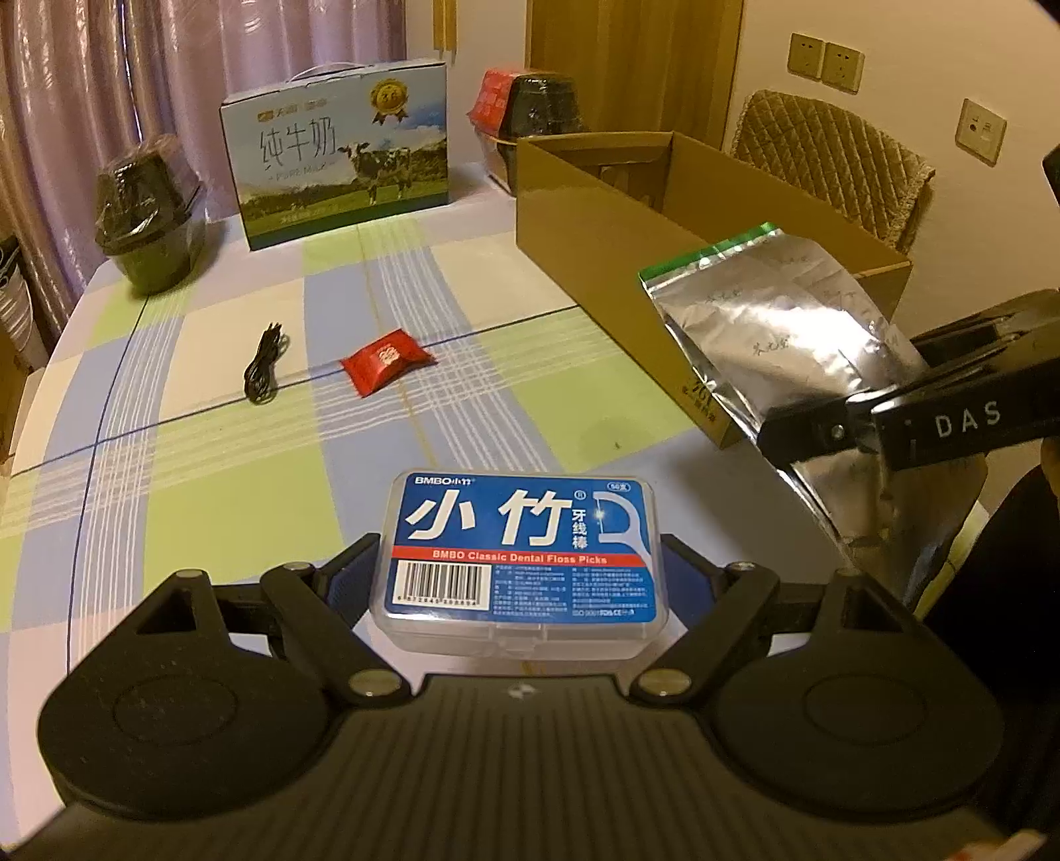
At which pixel can you see the milk carton case, and how far away, in inches? x=338, y=153, 19.0 inches
Give the pixel coordinates of a foil pouch. x=782, y=345
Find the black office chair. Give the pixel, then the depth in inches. not visible
